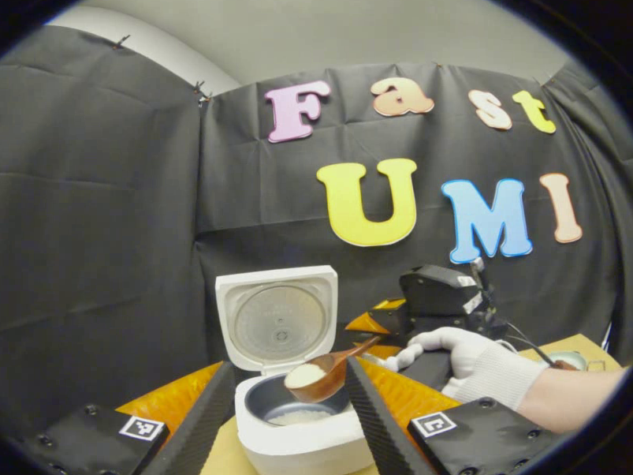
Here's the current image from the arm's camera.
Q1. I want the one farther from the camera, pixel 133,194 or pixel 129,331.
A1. Looks like pixel 133,194.

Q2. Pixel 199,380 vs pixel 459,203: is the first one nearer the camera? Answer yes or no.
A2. yes

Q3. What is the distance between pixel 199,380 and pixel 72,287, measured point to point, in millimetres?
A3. I'd say 663 millimeters.

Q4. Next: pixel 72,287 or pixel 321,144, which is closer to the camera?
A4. Closer: pixel 72,287

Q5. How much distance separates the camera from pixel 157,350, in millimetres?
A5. Roughly 635 millimeters from the viewpoint.

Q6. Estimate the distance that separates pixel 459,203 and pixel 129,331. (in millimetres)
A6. Approximately 1204 millimeters.

